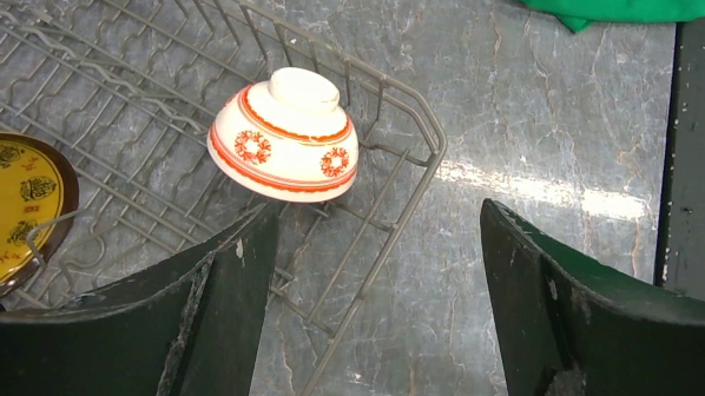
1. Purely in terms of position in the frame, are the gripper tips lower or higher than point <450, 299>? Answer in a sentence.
The gripper tips are higher in the frame.
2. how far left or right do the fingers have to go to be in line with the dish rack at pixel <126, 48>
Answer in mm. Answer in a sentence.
The lateral move that lines the hand up with the dish rack at pixel <126, 48> is 235 mm left.
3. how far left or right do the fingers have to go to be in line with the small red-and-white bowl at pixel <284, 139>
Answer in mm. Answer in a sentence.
The lateral move that lines the hand up with the small red-and-white bowl at pixel <284, 139> is 63 mm left.
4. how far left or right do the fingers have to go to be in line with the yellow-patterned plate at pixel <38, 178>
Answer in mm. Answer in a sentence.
The lateral move that lines the hand up with the yellow-patterned plate at pixel <38, 178> is 261 mm left.
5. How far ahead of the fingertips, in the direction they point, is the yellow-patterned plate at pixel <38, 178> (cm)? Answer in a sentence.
The forward offset of the yellow-patterned plate at pixel <38, 178> from the gripper's fingertips along the gripper's axis is 12.8 cm.
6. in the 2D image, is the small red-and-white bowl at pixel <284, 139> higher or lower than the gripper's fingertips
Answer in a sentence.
The small red-and-white bowl at pixel <284, 139> is higher in the 2D image.
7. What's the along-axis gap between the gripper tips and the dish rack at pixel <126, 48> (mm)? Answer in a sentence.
In the pointing direction, the distance still to close between the jaws and the dish rack at pixel <126, 48> is 265 mm.
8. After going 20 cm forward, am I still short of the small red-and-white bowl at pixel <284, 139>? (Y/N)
N
